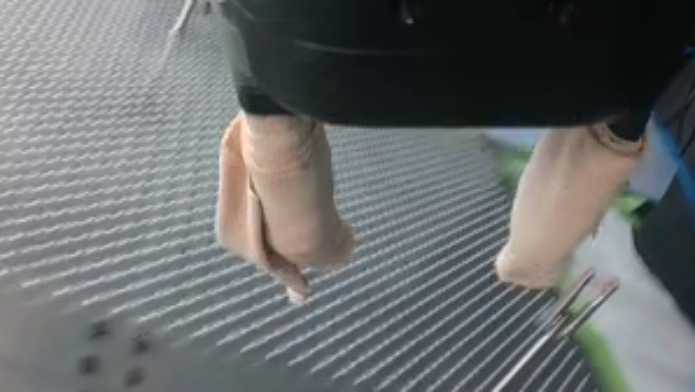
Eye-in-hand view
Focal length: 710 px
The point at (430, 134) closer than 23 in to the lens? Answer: no
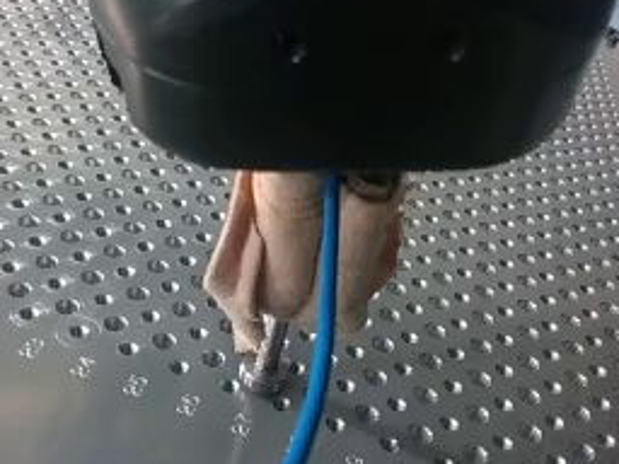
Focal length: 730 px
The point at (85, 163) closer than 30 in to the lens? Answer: yes
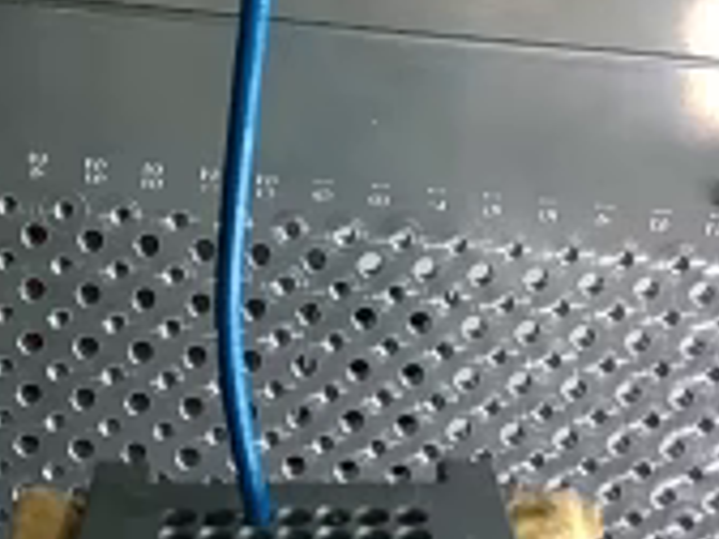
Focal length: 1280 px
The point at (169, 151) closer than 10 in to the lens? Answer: no
